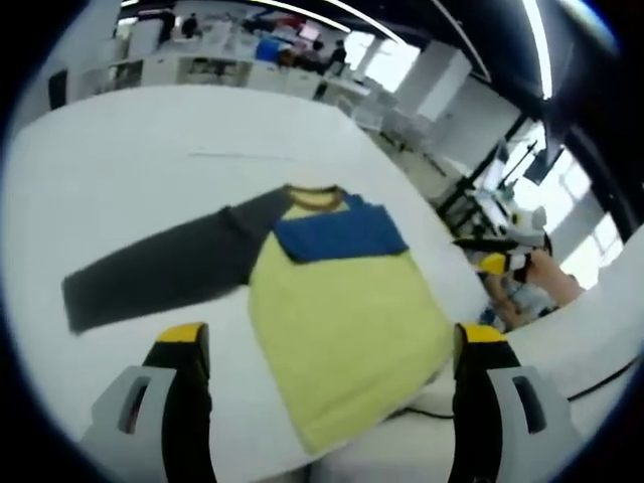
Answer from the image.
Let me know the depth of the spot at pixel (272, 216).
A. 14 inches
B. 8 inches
A

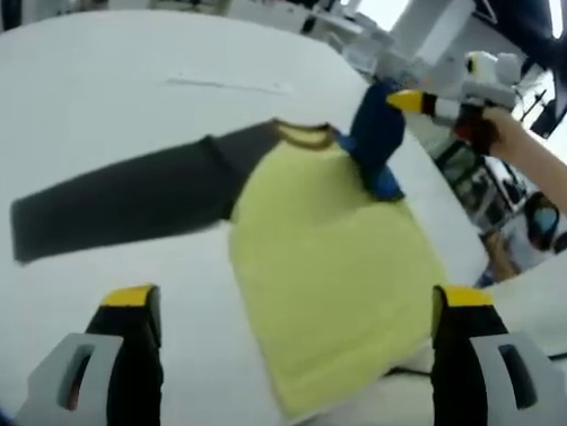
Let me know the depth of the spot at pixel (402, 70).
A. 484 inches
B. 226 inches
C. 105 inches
C

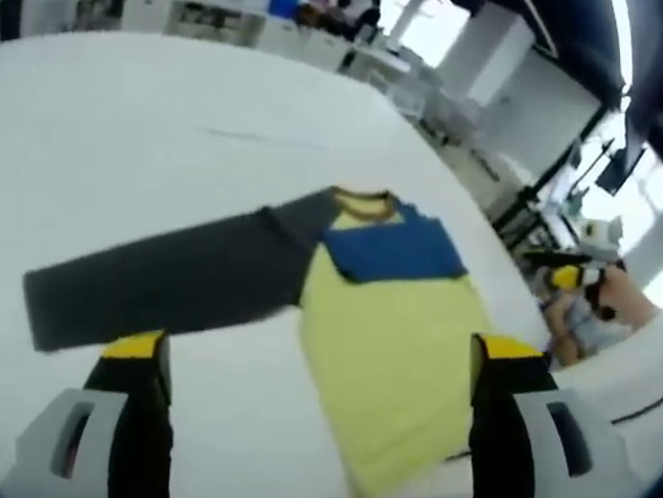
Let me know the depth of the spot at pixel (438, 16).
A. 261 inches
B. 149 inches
B

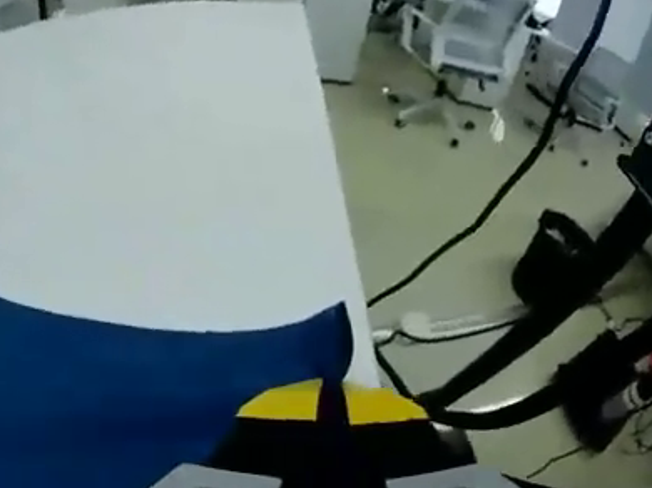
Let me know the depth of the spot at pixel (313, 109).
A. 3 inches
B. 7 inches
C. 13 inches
C

